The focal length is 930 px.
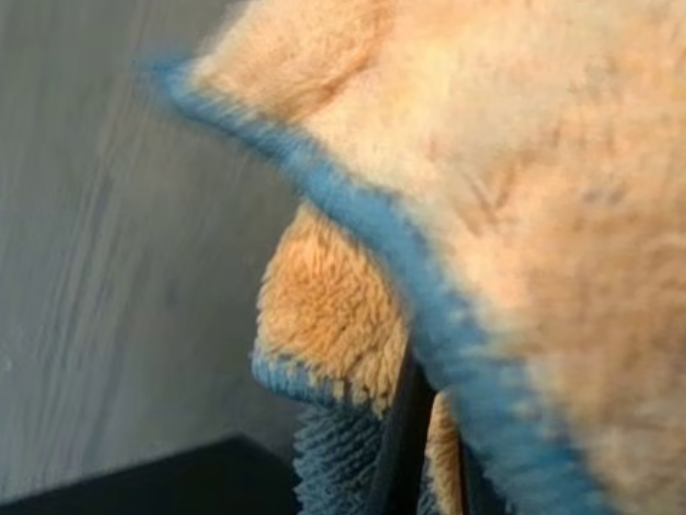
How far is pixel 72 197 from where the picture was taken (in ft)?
1.969

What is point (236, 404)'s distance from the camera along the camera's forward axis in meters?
0.498

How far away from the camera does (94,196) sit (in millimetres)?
578

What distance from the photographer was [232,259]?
473 millimetres

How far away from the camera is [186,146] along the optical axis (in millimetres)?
484

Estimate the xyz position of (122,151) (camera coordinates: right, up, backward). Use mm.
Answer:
(-120, 57, -536)

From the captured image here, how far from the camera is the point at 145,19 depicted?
1.588 feet

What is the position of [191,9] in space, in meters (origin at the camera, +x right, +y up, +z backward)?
(-0.068, 0.113, -0.448)

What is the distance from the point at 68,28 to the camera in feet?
1.828

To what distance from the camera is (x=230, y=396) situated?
1.636ft
